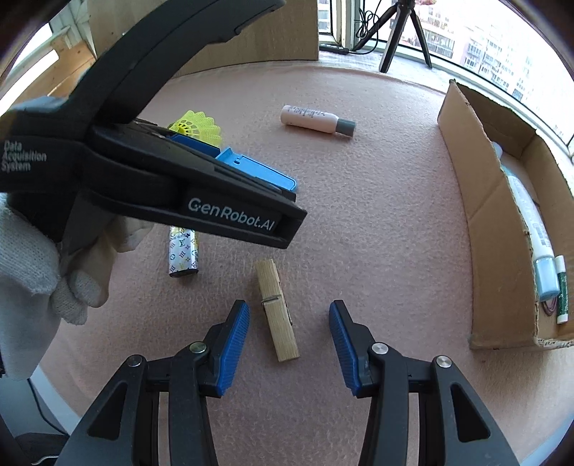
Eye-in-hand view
**I wonder if the wooden clothespin seen at [276, 308] is further away from the camera than pixel [214, 388]. Reply YES or NO.**
YES.

**From the camera's viewpoint, is pixel [409, 182] closer in than pixel [238, 426]? Reply YES or NO.**
NO.

**Is pixel [249, 90] further back in the scene than pixel [271, 198]? Reply YES or NO.**
YES.

**i need the depth for pixel [413, 200]
[m]**
0.151 metres.

**Guess how far pixel [349, 283] is from the lens. [m]**
0.132 metres.

**In three-dimensional space, how far apart are pixel [349, 283] and the wooden clothespin seen at [276, 308], in m?**
0.047 metres.

